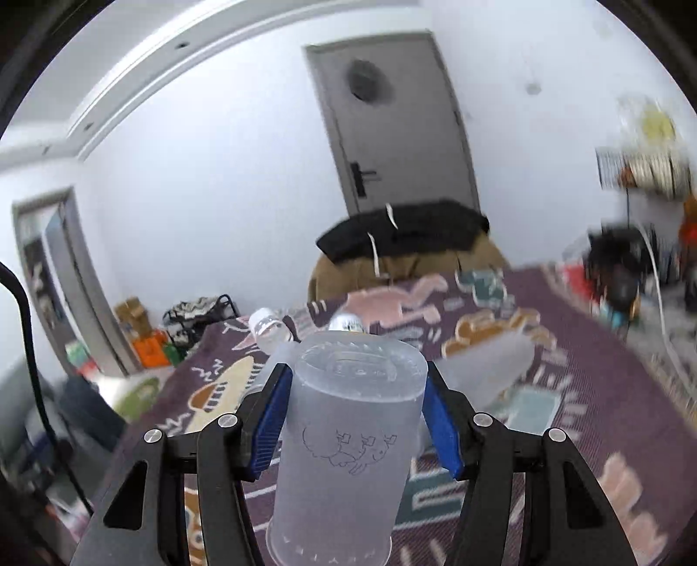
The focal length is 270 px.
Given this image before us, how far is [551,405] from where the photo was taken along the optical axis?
0.226 meters

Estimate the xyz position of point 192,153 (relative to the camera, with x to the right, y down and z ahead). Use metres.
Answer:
(-1.160, -1.061, 1.477)

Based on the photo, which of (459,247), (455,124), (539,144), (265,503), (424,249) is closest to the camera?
(265,503)

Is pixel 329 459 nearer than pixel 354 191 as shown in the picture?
Yes

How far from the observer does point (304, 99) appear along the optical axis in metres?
1.362

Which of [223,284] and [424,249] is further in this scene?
[223,284]

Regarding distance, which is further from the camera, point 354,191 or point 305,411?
point 354,191

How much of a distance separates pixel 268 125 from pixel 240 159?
0.985 ft

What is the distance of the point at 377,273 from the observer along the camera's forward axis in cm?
73.3

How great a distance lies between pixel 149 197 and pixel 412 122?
2049mm

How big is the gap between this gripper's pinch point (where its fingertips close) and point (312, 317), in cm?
42.7

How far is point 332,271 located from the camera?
0.753 m

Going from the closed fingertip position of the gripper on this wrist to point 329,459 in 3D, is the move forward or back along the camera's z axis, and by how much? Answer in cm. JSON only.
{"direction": "back", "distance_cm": 4.3}

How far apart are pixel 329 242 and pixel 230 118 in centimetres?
146.7

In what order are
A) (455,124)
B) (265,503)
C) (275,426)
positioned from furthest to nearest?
(455,124) → (265,503) → (275,426)

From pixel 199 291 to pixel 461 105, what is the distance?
236.4cm

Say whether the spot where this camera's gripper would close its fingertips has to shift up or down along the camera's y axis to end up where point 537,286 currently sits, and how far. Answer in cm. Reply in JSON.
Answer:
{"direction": "up", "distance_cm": 6.2}

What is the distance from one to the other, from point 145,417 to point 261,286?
5.434ft

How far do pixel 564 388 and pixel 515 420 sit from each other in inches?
3.30

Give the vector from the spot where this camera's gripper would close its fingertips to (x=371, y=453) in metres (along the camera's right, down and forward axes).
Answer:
(0.006, 0.020, -0.042)

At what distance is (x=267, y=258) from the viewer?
71.83 inches

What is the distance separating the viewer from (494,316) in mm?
417

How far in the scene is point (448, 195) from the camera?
5.282ft

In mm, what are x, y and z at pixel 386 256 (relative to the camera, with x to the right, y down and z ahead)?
(94, -120, 739)

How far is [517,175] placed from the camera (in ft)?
3.356

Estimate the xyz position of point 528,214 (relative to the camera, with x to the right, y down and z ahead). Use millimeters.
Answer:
(848, -413, 1051)

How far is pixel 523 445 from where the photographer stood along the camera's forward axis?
62mm
